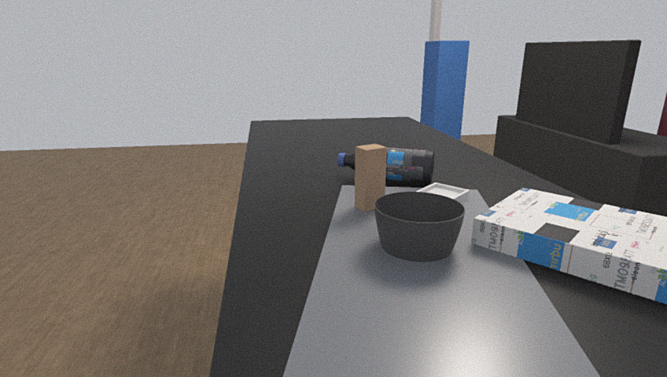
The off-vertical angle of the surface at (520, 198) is 90 degrees.
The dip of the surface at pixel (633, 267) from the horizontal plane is 90 degrees.
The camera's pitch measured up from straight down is 72 degrees.
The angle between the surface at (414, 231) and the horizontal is 82 degrees.
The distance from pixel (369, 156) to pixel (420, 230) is 20.2 cm.
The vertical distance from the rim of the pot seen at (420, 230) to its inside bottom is 5.4 cm.
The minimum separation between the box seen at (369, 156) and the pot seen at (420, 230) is 8.1 cm.
